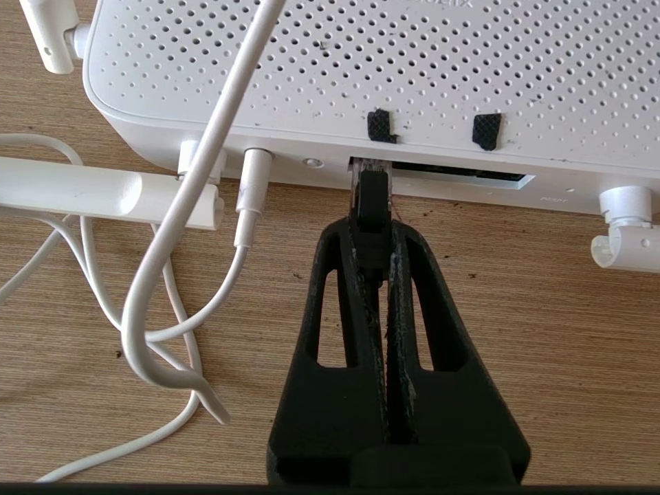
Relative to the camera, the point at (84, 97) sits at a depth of 16.1 cm.
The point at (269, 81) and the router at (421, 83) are 4.2 cm apart.
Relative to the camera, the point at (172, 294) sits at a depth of 14.4 cm.
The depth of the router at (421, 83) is 12.5 cm.
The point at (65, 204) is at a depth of 12.6 cm.
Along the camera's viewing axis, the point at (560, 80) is 12.8 cm out.
